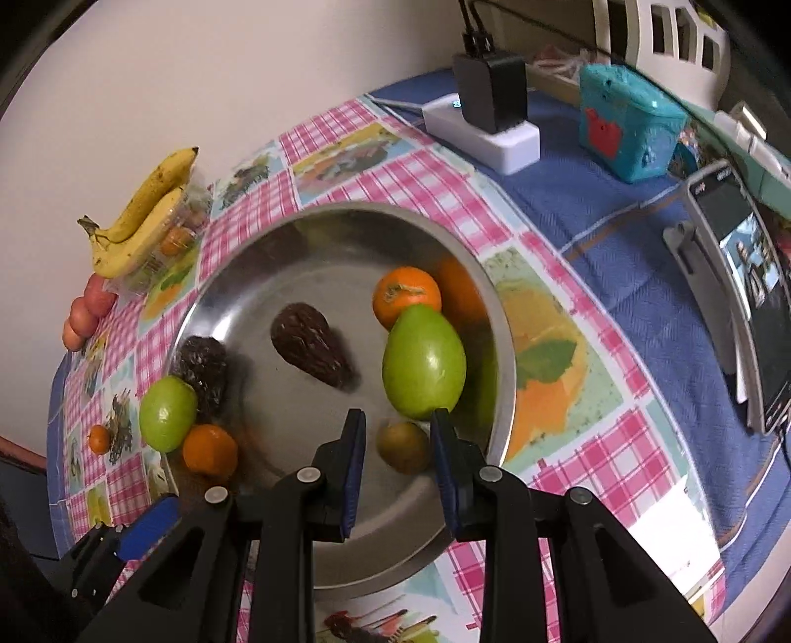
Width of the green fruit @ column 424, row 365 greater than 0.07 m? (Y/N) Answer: N
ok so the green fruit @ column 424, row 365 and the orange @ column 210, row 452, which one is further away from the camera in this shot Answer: the orange
